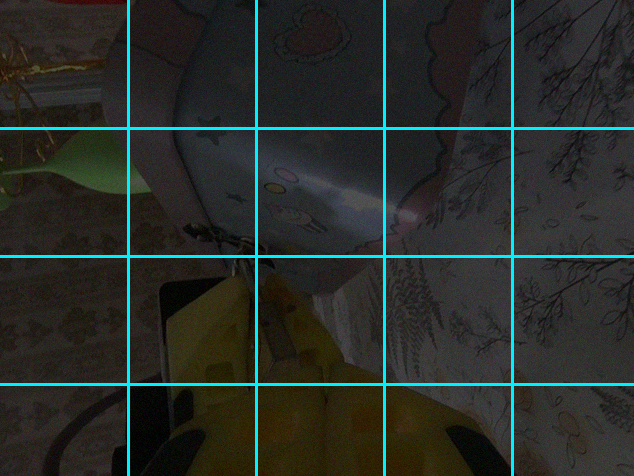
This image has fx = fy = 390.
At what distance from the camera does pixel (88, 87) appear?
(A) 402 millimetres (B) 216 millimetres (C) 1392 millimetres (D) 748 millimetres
D
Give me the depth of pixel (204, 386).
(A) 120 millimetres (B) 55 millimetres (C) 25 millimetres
A
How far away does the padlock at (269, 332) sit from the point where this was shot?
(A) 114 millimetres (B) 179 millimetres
A
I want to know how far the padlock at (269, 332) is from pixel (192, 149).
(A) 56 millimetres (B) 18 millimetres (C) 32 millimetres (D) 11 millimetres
A
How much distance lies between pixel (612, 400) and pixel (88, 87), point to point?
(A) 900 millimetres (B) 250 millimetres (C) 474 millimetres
A
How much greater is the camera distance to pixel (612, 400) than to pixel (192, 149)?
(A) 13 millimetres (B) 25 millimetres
B
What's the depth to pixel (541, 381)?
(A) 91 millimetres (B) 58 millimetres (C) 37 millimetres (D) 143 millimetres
D
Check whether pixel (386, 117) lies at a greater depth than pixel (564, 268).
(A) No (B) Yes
A
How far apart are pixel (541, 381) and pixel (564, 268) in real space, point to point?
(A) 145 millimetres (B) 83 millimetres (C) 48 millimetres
C
